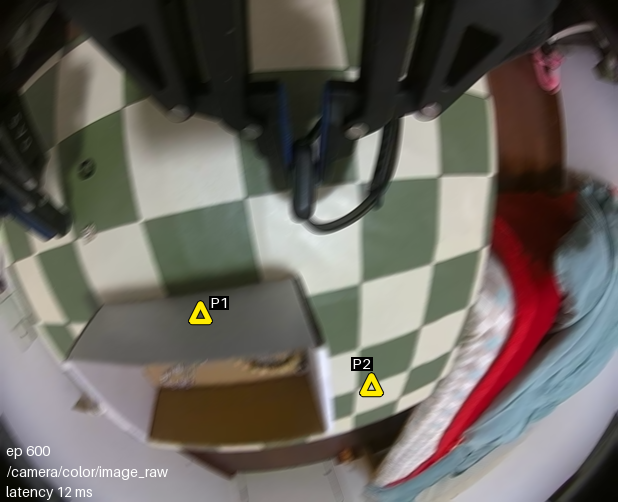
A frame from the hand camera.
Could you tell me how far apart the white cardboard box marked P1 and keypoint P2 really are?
22.8 centimeters
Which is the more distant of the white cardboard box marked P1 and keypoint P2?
keypoint P2
